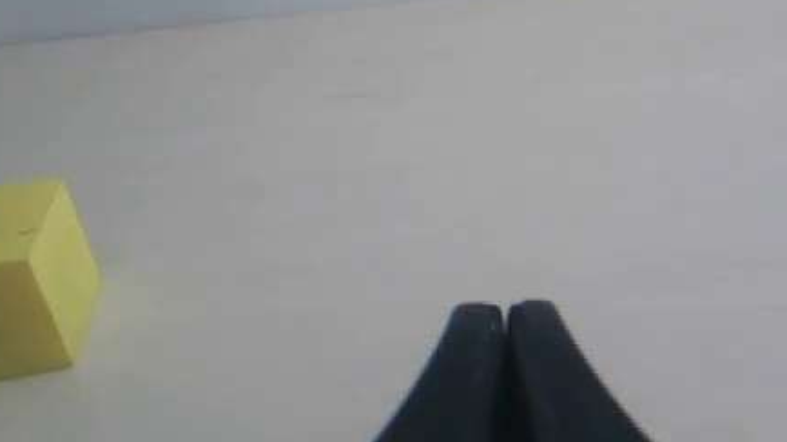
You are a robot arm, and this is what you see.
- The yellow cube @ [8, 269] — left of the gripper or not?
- Yes
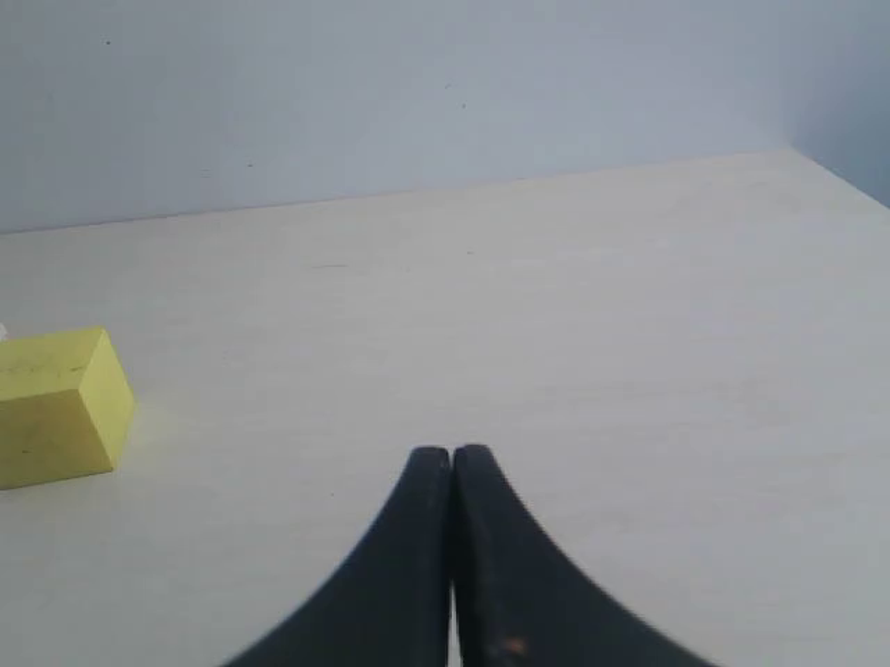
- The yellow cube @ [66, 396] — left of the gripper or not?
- Yes
